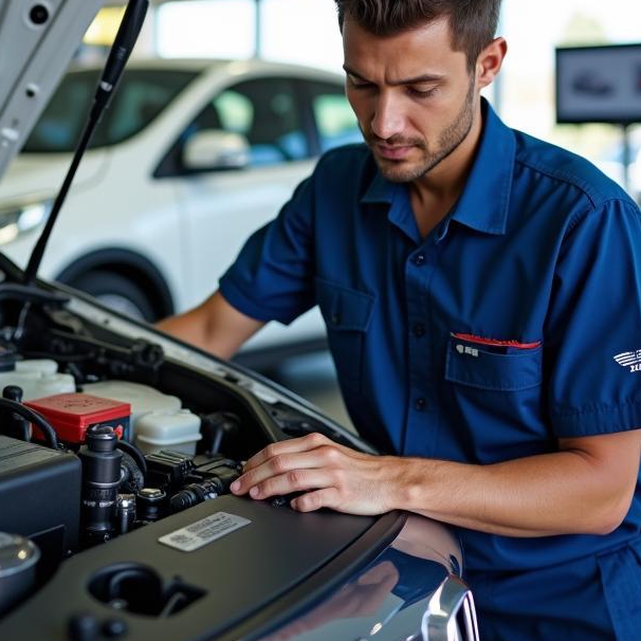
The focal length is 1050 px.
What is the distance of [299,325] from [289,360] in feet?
1.40

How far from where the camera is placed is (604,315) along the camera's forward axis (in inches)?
55.8

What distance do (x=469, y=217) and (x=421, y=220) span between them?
140 mm

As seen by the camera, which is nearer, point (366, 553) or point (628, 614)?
point (366, 553)

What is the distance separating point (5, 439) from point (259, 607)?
1.24 ft

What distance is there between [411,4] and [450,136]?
0.66 feet

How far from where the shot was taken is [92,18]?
1763mm

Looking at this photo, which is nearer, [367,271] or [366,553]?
[366,553]

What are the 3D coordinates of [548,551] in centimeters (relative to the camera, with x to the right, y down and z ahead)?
(31, 31, 145)

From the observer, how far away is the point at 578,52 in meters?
5.40

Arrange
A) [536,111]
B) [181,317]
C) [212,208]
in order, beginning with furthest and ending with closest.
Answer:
[536,111] > [212,208] > [181,317]

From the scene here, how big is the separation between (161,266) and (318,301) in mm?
2273

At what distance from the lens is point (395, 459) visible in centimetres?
129

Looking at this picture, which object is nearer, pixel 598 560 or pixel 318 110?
pixel 598 560

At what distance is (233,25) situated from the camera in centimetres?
905

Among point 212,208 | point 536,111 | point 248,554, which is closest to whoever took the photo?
point 248,554

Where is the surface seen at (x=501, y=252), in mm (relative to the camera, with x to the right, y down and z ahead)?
(259, -98, 1500)

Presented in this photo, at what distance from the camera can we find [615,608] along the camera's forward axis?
56.7 inches

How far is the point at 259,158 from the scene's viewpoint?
4.45 meters

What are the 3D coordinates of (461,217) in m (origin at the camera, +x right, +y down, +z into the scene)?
(0.20, -0.15, 1.51)

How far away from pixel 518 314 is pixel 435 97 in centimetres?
32

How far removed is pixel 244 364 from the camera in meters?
4.27

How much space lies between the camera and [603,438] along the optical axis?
55.3 inches
